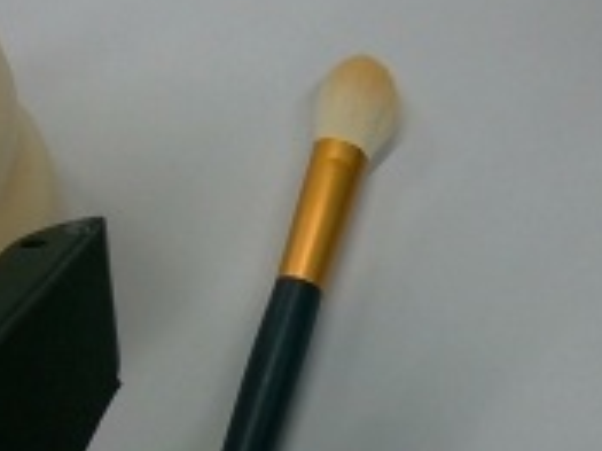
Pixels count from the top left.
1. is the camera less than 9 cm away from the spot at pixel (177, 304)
no
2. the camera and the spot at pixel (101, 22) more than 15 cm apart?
yes
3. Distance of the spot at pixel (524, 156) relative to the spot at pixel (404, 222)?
4.4 cm
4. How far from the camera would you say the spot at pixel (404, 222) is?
20.7 cm
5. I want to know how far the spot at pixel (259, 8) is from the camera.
25.5 cm
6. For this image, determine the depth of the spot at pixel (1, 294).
8.0 cm
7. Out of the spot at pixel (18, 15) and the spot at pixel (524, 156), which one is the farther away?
the spot at pixel (18, 15)
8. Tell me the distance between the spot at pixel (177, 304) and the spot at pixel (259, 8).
11.4 cm
